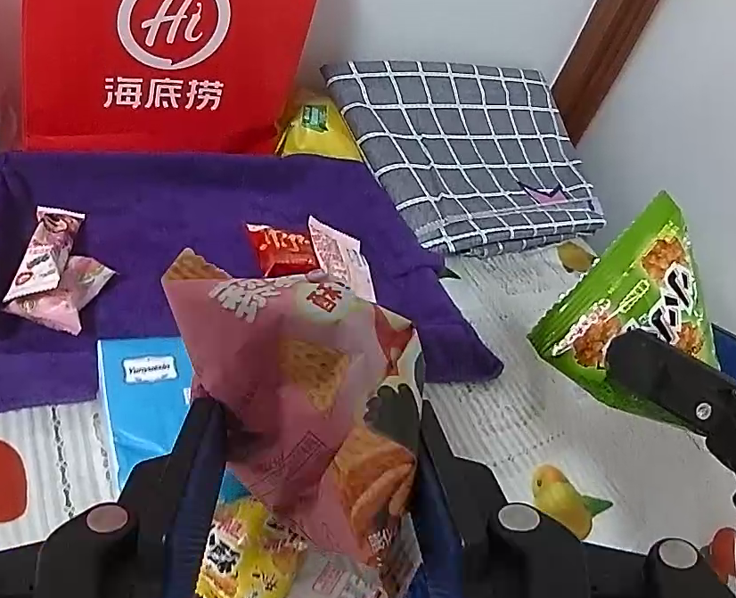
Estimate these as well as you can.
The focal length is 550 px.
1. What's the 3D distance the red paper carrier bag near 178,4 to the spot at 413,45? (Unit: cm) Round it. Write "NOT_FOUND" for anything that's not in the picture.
~32 centimetres
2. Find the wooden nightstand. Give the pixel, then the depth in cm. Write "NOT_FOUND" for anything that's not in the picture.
NOT_FOUND
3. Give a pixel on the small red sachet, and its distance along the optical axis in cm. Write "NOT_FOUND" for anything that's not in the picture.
281,251, 40 centimetres
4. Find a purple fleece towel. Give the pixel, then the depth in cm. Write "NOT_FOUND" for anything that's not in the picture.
160,227, 40 centimetres
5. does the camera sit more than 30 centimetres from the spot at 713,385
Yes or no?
no
